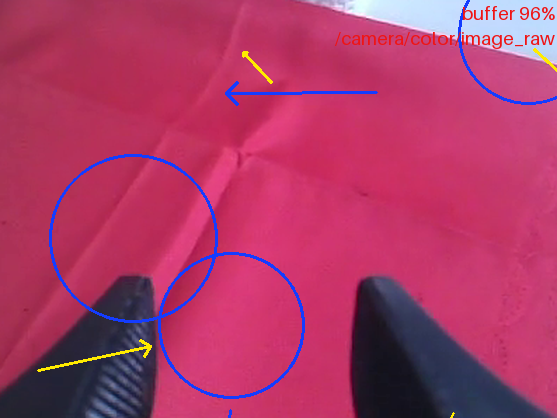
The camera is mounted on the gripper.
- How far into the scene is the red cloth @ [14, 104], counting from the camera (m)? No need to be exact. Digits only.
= 0.43
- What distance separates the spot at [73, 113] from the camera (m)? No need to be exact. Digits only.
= 0.43
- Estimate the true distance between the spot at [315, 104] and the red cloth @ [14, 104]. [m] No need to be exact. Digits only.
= 0.19
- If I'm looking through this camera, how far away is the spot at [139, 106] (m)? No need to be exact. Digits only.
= 0.43
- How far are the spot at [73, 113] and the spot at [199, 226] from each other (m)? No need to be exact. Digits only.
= 0.12
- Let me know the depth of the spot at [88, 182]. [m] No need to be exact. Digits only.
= 0.40
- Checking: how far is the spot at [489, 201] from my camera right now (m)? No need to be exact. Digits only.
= 0.39
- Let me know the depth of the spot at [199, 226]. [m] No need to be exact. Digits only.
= 0.38
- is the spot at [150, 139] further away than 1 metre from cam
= No
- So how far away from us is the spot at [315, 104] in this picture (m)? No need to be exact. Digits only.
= 0.42
